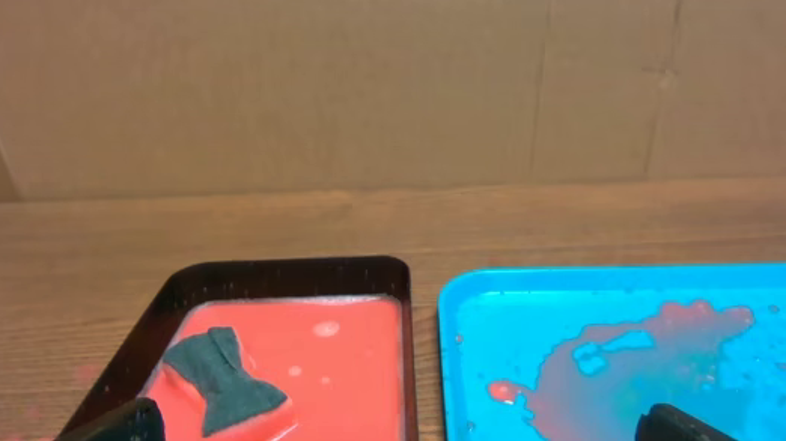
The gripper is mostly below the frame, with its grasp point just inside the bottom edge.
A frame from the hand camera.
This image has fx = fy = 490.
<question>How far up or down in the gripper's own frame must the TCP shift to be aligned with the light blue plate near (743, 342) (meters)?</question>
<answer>Go 0.139m down.</answer>
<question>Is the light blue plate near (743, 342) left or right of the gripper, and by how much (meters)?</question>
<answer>My estimate is 0.245m right.</answer>
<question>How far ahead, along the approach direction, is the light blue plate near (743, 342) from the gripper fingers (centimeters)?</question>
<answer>It's 21.4cm.</answer>
